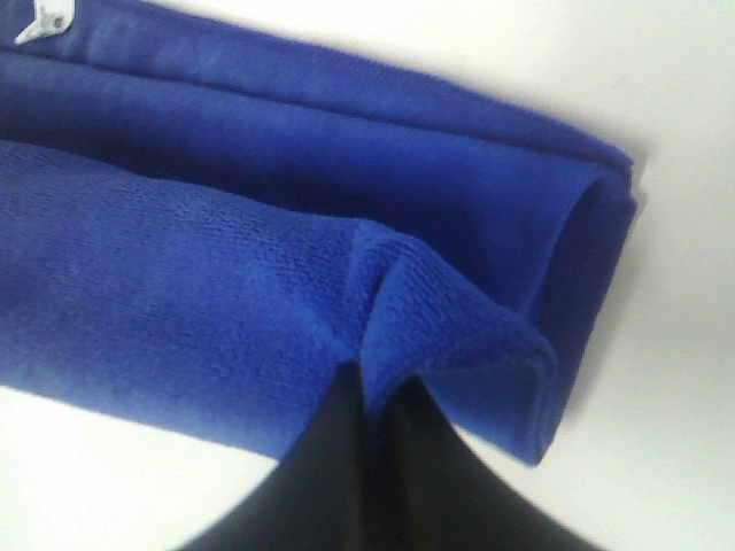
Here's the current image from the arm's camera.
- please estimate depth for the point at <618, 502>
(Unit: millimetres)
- 172 millimetres
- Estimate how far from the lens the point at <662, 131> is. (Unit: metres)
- 0.157 metres
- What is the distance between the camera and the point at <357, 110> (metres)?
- 0.186 metres
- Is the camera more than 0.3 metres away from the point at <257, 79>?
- no
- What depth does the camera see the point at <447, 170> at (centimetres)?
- 17.3 centimetres
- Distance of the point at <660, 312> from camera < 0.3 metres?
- yes
